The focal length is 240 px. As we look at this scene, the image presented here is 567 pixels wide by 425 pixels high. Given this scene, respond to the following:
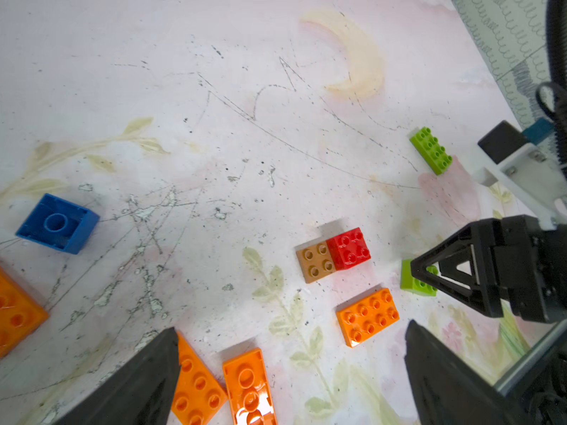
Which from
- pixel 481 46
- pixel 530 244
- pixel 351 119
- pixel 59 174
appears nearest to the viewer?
pixel 530 244

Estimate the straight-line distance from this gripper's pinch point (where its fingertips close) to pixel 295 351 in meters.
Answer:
0.14

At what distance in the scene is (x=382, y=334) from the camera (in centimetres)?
24.9

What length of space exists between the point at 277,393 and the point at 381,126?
1.044 feet

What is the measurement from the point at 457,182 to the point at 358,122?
17.5 cm

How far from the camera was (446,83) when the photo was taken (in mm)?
401

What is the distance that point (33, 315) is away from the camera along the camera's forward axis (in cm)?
17.3

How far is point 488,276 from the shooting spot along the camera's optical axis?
6.64 inches

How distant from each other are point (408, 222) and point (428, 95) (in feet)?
0.73

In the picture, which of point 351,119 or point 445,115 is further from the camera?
point 445,115

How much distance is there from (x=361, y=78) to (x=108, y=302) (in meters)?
0.38

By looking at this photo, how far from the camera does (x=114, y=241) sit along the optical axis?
206 millimetres

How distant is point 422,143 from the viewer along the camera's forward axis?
32.9 centimetres

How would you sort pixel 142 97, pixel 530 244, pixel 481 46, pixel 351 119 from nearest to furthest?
pixel 530 244
pixel 142 97
pixel 351 119
pixel 481 46

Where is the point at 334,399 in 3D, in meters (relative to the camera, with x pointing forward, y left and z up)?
(0.220, -0.047, -0.160)

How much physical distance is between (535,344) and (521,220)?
0.28 m

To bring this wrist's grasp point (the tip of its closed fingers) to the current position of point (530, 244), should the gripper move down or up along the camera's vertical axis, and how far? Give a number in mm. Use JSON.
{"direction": "up", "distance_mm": 28}

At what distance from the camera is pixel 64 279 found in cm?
19.0

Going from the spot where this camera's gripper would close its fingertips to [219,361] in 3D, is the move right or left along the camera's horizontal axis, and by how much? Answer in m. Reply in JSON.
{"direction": "left", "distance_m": 0.057}

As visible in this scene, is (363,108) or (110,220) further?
(363,108)

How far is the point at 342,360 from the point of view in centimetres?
23.1

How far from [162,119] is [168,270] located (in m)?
0.14

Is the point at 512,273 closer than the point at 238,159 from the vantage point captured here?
Yes

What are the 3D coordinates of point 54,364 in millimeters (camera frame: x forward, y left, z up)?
(176, 160, -100)

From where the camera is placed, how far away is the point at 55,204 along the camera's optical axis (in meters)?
0.18

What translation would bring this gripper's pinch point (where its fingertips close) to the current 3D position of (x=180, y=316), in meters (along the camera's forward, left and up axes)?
(0.108, 0.089, -0.032)

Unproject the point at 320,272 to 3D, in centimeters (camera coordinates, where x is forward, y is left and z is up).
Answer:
(23.7, -3.8, -5.5)
